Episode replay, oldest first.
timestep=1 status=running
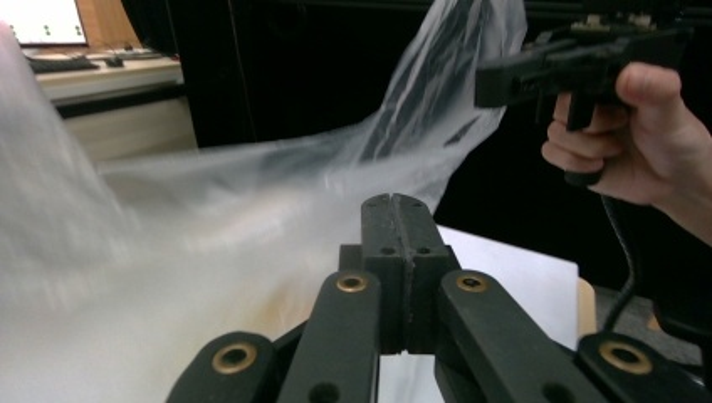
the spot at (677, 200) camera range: 0.252 m.
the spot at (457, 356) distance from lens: 0.070 m.
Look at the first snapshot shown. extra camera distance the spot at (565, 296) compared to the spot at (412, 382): 0.120 m.
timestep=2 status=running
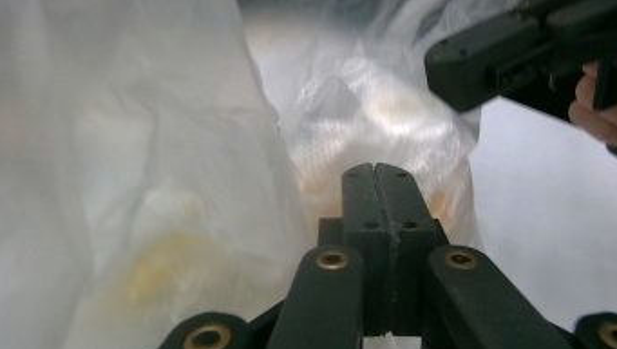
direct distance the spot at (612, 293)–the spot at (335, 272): 0.301 m.
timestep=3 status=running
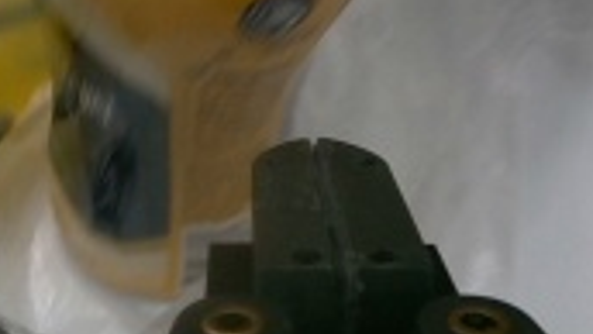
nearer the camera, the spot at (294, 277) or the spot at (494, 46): The spot at (294, 277).
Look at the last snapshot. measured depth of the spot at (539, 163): 0.226 m.
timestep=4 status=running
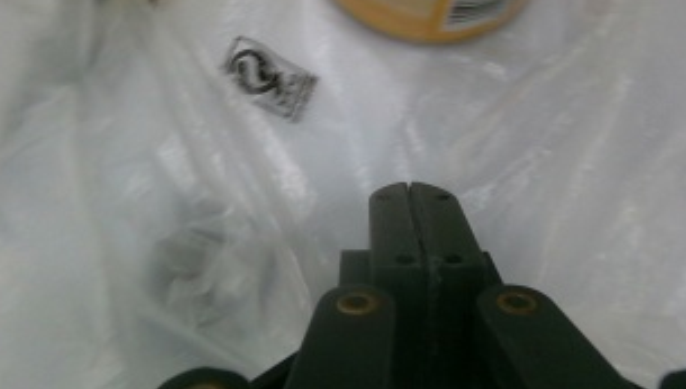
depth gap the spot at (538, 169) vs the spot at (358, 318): 0.087 m.
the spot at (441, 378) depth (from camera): 0.078 m.
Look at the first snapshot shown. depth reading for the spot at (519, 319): 0.062 m.
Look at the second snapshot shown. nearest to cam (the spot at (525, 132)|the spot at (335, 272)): The spot at (335, 272).
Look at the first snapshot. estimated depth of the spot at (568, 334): 0.420 m.
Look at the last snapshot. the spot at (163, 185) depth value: 0.159 m.
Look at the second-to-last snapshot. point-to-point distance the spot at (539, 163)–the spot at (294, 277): 0.162 m.
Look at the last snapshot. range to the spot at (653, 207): 0.155 m.
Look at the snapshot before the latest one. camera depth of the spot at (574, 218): 0.219 m.
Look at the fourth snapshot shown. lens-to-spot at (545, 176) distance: 0.155 m.
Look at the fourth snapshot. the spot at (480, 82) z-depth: 0.162 m.
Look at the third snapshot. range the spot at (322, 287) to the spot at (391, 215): 0.016 m.
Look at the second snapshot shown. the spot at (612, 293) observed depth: 0.266 m.
